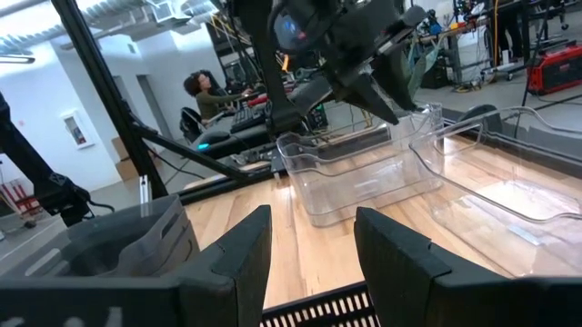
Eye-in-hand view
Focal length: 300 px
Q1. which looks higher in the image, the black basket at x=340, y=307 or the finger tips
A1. In the image, the finger tips appear higher than the black basket at x=340, y=307.

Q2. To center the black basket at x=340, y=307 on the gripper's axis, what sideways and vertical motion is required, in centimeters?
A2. Go 3.5 cm to the right and 15.5 cm down.

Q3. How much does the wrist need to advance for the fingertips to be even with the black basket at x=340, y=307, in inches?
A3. 4.1 in in the pointing direction.

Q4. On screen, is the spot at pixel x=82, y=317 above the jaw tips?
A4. No.

